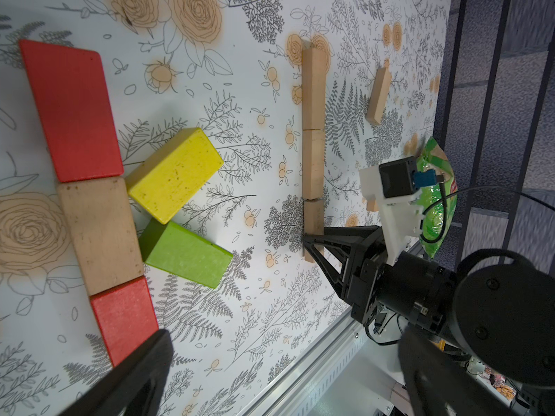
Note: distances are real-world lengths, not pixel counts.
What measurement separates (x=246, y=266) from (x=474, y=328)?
185 millimetres

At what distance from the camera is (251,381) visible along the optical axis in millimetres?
282

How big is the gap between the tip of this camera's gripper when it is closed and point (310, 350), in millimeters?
316

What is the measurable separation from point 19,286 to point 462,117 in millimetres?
844

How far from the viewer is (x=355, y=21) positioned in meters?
0.30

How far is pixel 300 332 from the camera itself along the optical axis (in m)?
0.34

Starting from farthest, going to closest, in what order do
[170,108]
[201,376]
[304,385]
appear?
[304,385] → [201,376] → [170,108]

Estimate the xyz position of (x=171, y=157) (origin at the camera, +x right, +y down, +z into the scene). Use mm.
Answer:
(-66, -30, 148)

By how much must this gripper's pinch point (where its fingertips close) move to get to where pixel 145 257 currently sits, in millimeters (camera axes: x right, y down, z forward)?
(-86, -20, 55)

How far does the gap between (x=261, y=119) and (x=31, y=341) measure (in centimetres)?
21.8

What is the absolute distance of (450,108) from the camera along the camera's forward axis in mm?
631

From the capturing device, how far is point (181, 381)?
0.22 metres

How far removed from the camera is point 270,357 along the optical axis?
0.981 ft

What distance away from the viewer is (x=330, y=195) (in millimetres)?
328

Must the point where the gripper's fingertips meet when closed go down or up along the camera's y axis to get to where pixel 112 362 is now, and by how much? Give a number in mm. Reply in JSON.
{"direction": "down", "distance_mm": 39}

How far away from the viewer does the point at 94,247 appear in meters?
0.13

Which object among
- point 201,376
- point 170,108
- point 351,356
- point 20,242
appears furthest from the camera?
point 351,356

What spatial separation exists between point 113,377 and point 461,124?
2.673 feet

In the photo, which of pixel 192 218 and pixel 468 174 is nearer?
pixel 192 218

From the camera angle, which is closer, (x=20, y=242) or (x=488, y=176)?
(x=20, y=242)

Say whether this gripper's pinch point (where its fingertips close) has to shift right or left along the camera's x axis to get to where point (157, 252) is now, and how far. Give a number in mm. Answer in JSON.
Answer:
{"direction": "left", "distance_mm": 79}

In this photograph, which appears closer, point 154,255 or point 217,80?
point 154,255

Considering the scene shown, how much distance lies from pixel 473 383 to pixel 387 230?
16.9 cm

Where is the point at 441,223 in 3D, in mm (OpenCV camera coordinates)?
(358, 31, 504)

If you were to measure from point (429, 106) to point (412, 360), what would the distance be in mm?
629

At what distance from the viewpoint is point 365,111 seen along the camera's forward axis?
0.35 m

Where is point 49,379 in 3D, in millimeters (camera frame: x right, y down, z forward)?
(-143, 101, 150)
